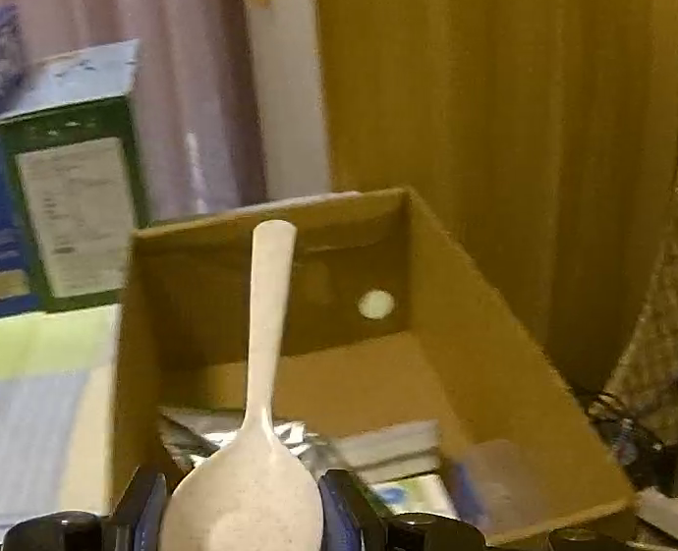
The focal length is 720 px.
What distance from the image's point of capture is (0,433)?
20.53 inches

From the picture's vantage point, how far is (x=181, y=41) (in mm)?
1497

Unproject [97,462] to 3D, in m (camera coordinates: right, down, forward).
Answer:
(-0.171, 0.133, 0.495)

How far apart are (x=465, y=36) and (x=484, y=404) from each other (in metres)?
0.510

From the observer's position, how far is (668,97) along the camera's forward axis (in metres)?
0.909

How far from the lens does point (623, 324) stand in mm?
1074

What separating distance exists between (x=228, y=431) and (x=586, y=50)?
693mm

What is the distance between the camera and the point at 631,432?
0.871 m

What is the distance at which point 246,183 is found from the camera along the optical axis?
167.3 centimetres

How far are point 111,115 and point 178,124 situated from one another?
1.013 meters

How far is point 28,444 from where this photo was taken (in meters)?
0.512

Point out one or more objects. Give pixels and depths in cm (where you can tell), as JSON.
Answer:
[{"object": "cardboard box", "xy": [498, 358], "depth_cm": 41.1}, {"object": "white spoon", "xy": [248, 516], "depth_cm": 13.9}, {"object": "foil bag", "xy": [205, 432]}]

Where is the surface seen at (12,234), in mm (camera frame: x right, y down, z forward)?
(-301, -41, 636)

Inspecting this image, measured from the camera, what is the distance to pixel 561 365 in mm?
1076

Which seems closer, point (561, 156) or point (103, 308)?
point (103, 308)

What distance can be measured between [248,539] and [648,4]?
91.4 centimetres

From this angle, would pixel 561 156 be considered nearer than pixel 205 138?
Yes

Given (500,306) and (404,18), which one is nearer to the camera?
(500,306)
